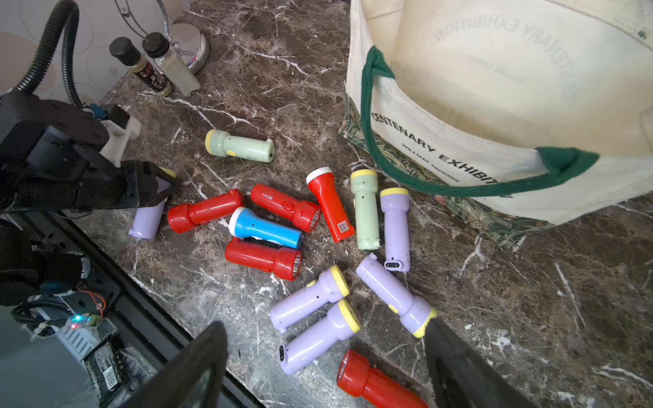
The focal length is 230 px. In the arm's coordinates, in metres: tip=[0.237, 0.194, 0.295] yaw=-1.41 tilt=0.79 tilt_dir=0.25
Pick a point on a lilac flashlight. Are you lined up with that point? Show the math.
Lilac flashlight: at (327, 289)
Where the gripper would land if lowered vertically: (341, 299)
Gap right in the picture ≈ -0.019 m
Gap up in the picture ≈ 0.011 m
Picture right, in the arm's axes = (cos(yaw), sin(yaw)) = (cos(-1.41), sin(-1.41)) = (0.160, -0.987)
Picture up, in the arm's axes = (-sin(yaw), cos(yaw)) = (0.987, 0.160)
Move = gap right × picture right + gap up × picture up = -0.019 × (0.160, -0.987) + 0.011 × (0.987, 0.160) = (0.008, 0.021) m
Goal = tip + move = (0.237, 0.194) + (0.008, 0.021) = (0.245, 0.215) m
Length of the move = √(0.008² + 0.021²) = 0.022 m
Lined up (within 0.02 m)? 0.022 ≥ 0.02, so no
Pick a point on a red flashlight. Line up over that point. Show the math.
Red flashlight: at (187, 216)
Where the gripper would land if lowered vertically: (341, 299)
Gap right in the picture ≈ -0.257 m
Gap up in the picture ≈ 0.118 m
Picture right, in the arm's axes = (cos(yaw), sin(yaw)) = (cos(-1.41), sin(-1.41)) = (0.160, -0.987)
Picture up, in the arm's axes = (-sin(yaw), cos(yaw)) = (0.987, 0.160)
Move = gap right × picture right + gap up × picture up = -0.257 × (0.160, -0.987) + 0.118 × (0.987, 0.160) = (0.075, 0.273) m
Goal = tip + move = (0.237, 0.194) + (0.075, 0.273) = (0.312, 0.467) m
Length of the move = √(0.075² + 0.273²) = 0.283 m
Lined up already (within 0.02 m)? 0.283 ≥ 0.02, so no
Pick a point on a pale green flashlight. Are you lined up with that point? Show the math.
Pale green flashlight: at (223, 145)
Where the gripper would land if lowered vertically: (341, 299)
Gap right in the picture ≈ -0.213 m
Gap up in the picture ≈ 0.242 m
Picture right, in the arm's axes = (cos(yaw), sin(yaw)) = (cos(-1.41), sin(-1.41)) = (0.160, -0.987)
Picture up, in the arm's axes = (-sin(yaw), cos(yaw)) = (0.987, 0.160)
Move = gap right × picture right + gap up × picture up = -0.213 × (0.160, -0.987) + 0.242 × (0.987, 0.160) = (0.205, 0.249) m
Goal = tip + move = (0.237, 0.194) + (0.205, 0.249) = (0.442, 0.443) m
Length of the move = √(0.205² + 0.249²) = 0.323 m
Lined up (within 0.02 m)? 0.323 ≥ 0.02, so no
